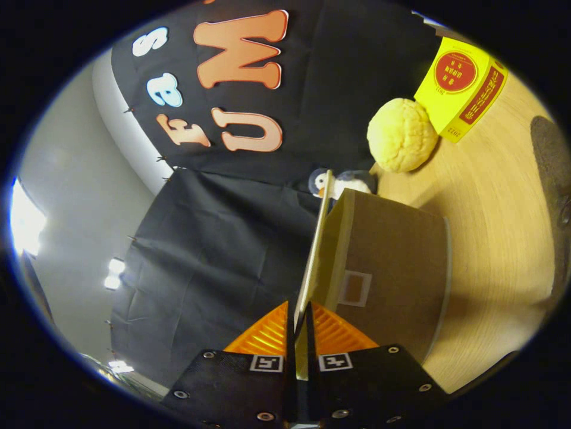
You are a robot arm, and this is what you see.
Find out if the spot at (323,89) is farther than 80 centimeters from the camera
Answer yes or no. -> No.
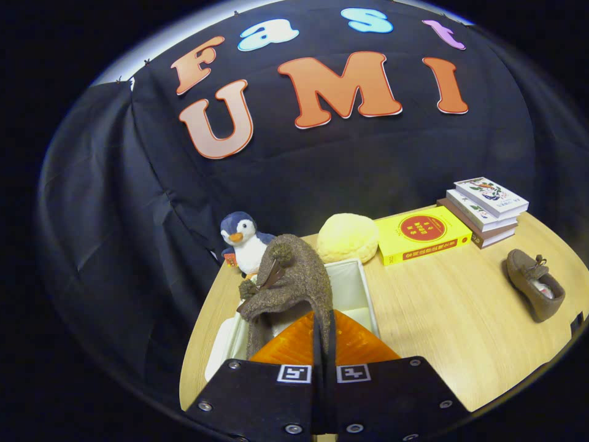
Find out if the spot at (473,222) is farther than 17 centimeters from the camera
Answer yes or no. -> Yes.
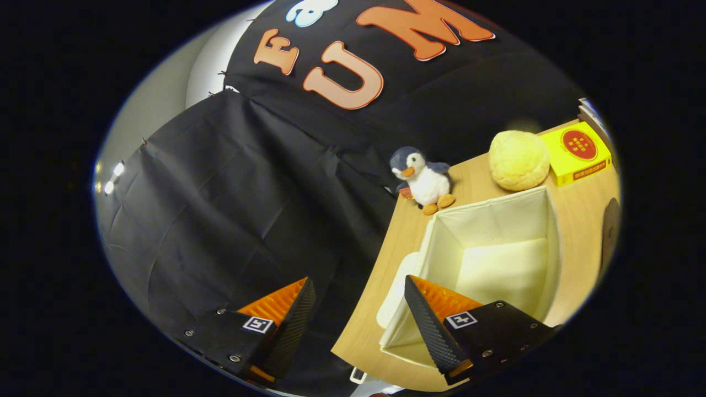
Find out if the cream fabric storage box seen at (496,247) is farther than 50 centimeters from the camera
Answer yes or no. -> No.
